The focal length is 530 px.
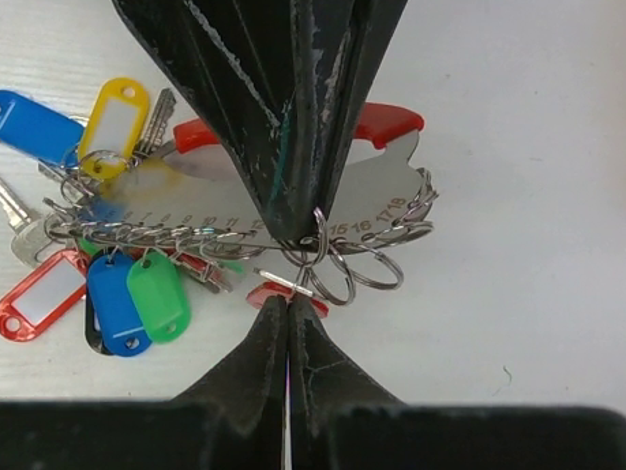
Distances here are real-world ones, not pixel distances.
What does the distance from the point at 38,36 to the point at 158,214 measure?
116 millimetres

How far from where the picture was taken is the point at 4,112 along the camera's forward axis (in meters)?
0.223

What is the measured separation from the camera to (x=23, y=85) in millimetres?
228

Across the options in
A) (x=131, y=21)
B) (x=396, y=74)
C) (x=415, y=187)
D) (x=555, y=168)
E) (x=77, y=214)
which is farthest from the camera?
(x=555, y=168)

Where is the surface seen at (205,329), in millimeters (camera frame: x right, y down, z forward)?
(-50, 44, 246)

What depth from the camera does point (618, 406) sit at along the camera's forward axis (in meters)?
0.316

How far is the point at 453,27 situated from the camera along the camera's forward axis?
29.3 cm

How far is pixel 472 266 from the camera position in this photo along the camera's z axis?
0.951 feet

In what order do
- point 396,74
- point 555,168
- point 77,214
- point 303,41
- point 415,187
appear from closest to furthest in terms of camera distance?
point 303,41 → point 415,187 → point 77,214 → point 396,74 → point 555,168

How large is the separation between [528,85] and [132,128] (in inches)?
8.57

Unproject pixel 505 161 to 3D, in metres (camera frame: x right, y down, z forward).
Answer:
(0.107, -0.041, 0.299)

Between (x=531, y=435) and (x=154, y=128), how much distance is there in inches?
9.22

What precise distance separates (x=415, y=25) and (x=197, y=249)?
189 mm

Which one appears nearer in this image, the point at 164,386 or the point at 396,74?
the point at 164,386

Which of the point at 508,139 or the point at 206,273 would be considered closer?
the point at 206,273

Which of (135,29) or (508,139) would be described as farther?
(508,139)

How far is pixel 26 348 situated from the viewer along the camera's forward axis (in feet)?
0.733

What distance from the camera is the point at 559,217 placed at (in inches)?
12.15

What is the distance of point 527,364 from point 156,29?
10.30 inches

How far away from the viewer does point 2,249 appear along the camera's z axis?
22.3 cm

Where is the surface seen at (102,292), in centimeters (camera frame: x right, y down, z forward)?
(-8.9, 2.4, 22.2)

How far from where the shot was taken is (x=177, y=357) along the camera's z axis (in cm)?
24.2

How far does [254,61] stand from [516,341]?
0.784 ft
